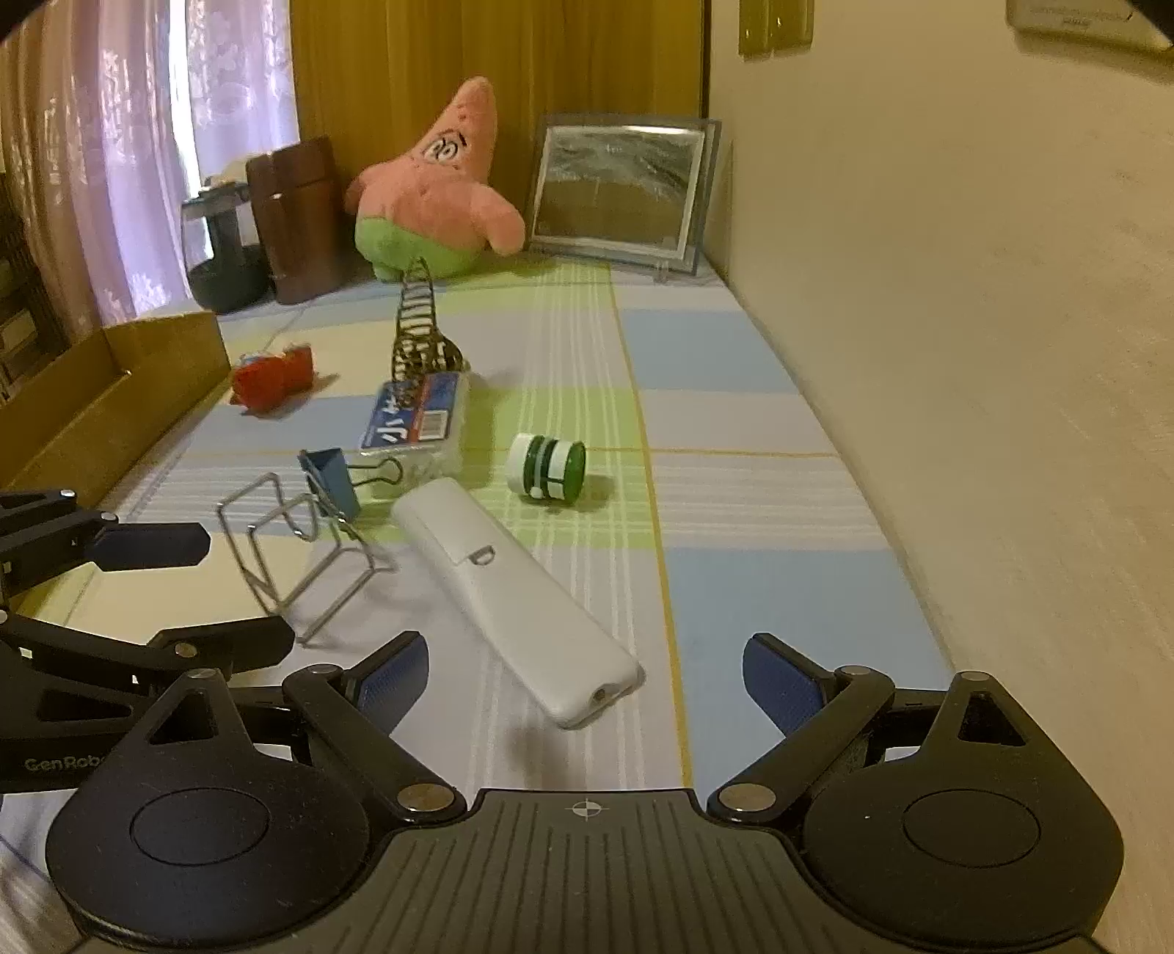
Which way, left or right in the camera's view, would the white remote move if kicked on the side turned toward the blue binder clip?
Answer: right
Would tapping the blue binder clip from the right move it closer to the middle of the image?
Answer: no
